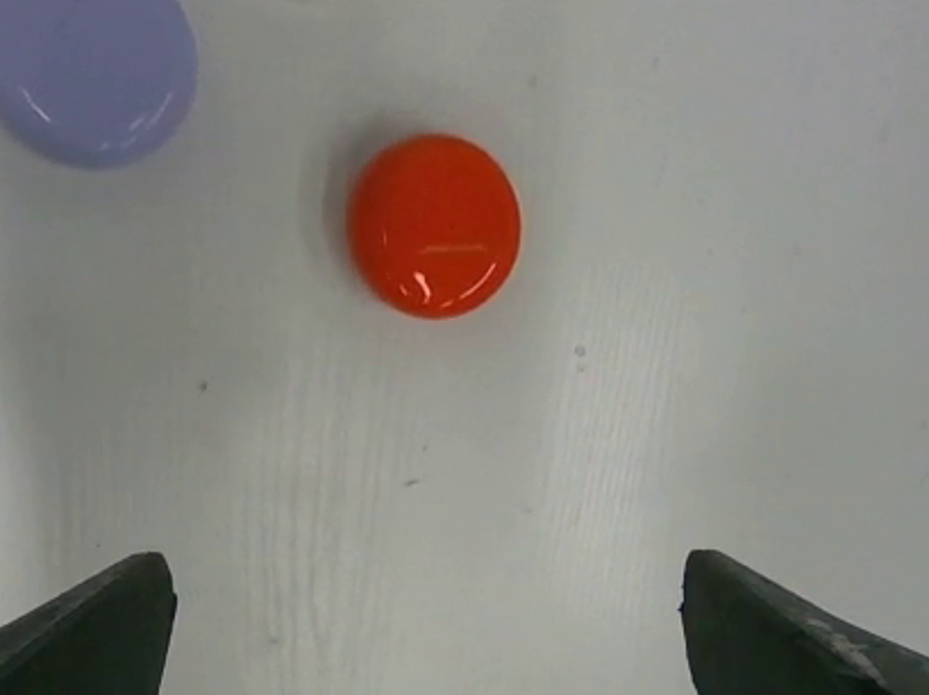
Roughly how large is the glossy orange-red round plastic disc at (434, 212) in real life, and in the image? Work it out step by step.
Real size ≈ 4.7 cm
Opposite edges: (434, 135), (434, 316)
Apparent size = 316 - 135 = 181 px
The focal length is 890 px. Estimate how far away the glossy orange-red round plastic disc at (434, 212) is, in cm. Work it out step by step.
Distance from the camera = focal length * real size / apparent size = 890 * 4.7 / 181 = 23.1 cm
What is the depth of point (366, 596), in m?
0.271
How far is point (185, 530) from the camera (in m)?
0.245
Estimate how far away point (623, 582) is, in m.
0.309
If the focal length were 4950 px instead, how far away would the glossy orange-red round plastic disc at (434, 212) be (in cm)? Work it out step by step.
Distance from the camera = focal length * real size / apparent size = 4950 * 4.7 / 181 = 128.5 cm
